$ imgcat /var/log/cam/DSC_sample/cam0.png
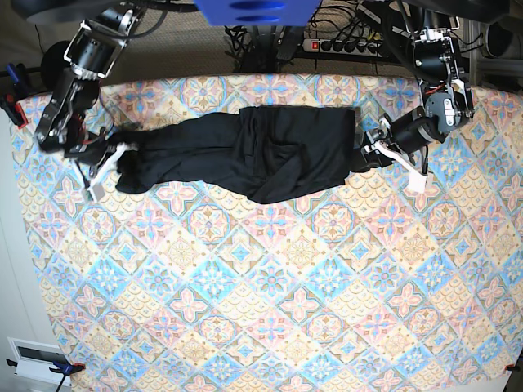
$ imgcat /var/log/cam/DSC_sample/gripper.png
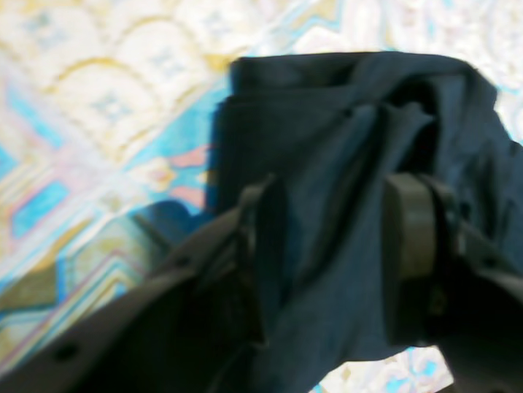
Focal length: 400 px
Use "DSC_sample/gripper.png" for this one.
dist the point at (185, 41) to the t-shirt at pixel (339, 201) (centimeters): 9.0
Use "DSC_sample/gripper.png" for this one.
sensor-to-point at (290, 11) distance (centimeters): 19.7
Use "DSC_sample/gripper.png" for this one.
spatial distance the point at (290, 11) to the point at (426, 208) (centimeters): 14.6
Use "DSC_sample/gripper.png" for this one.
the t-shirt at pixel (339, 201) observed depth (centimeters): 17.9
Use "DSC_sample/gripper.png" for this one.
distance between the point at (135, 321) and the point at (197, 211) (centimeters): 10.3
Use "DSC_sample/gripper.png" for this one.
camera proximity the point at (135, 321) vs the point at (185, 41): point at (135, 321)
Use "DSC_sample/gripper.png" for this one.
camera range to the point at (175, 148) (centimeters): 17.1
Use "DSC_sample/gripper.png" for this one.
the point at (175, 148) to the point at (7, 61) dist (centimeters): 5.6
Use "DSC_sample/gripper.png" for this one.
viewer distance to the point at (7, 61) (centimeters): 14.4
